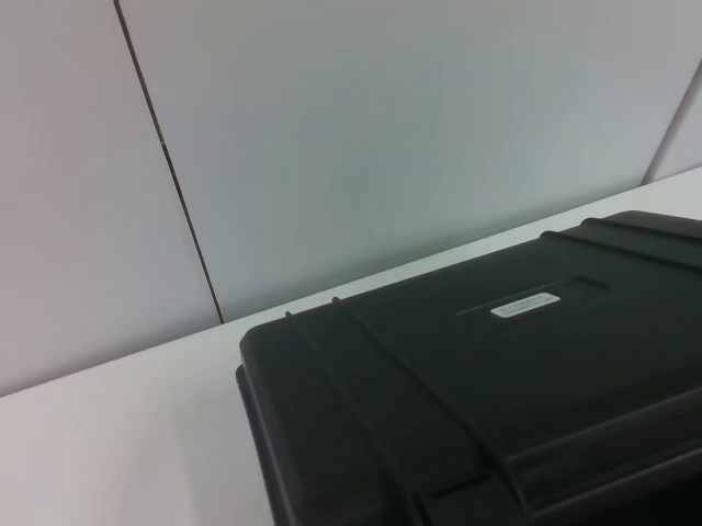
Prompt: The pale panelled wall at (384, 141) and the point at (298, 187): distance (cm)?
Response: roughly 6 centimetres

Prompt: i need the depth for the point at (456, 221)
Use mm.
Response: roughly 528 millimetres

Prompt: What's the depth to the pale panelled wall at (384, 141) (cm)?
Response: roughly 44 centimetres

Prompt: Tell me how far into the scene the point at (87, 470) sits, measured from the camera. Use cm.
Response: roughly 40 centimetres

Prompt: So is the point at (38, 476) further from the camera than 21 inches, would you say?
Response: no

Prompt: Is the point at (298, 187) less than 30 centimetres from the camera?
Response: no

